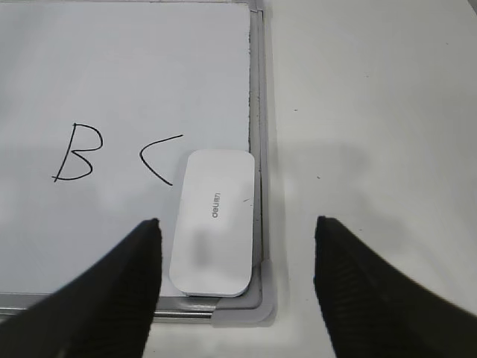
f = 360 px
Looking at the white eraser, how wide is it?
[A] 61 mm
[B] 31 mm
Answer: A
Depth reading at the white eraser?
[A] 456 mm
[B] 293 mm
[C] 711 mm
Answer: B
